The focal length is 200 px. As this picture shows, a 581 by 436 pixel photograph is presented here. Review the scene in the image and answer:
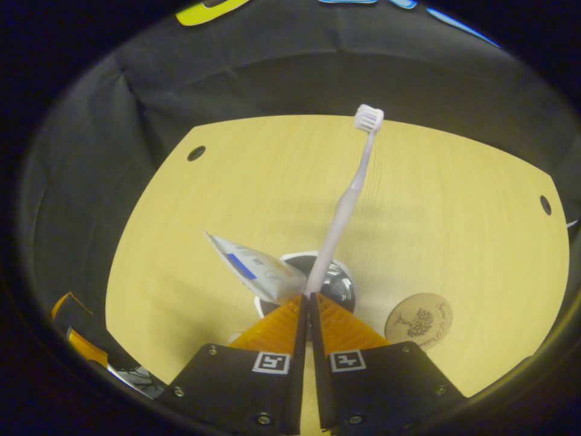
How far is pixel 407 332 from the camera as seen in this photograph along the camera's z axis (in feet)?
0.504

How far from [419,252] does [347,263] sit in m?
0.091

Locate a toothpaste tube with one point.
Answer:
[255, 269]

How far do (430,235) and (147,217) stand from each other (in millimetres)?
531

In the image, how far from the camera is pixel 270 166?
1.122ft

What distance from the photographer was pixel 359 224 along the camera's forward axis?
0.791 ft

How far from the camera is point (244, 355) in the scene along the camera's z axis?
63 mm

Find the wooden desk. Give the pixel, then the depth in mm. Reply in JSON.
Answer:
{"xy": [442, 200], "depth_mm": 226}

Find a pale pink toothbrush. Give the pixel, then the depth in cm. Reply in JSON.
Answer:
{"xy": [345, 203], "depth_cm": 15.4}

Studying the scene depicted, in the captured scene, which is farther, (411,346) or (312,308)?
(312,308)

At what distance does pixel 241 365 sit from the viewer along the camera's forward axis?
5.6 centimetres

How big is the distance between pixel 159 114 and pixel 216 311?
0.744 meters

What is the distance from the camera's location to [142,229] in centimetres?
35.7

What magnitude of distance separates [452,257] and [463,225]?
5.8 cm

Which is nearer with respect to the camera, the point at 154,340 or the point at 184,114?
the point at 154,340

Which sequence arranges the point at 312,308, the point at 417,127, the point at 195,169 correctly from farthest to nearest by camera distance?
the point at 195,169 > the point at 417,127 > the point at 312,308

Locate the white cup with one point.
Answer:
[339,284]

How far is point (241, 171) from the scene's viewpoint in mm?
356

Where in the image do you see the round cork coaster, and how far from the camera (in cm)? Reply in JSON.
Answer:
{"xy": [420, 318], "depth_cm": 15.8}

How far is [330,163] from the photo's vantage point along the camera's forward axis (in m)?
0.312

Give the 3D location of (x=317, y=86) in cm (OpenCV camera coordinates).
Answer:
(5.6, -35.6, 37.6)

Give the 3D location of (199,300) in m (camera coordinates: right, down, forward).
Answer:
(-0.133, 0.129, 0.242)
